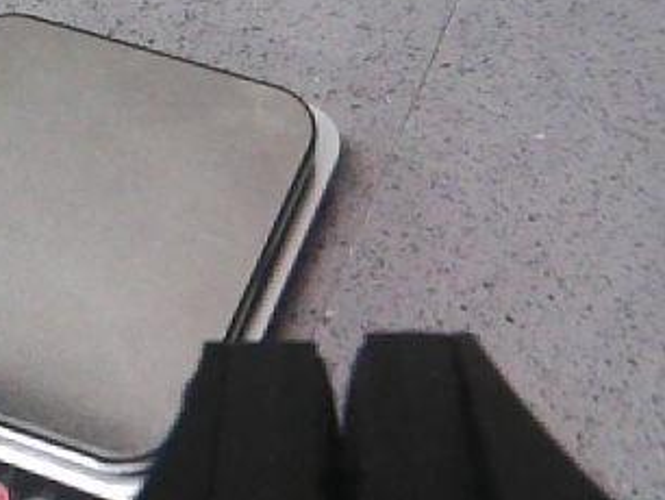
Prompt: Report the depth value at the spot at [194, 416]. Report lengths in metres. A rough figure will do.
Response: Approximately 0.10 metres.

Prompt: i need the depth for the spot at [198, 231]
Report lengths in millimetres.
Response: 342 millimetres or so.

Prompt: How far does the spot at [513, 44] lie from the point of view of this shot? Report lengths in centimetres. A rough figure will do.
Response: Roughly 44 centimetres from the viewpoint.

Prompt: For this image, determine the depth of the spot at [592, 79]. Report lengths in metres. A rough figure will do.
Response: The camera is 0.43 metres from the spot at [592, 79].

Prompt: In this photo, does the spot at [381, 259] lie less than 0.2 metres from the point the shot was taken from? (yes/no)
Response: No

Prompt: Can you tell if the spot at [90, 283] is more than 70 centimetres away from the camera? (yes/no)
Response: No

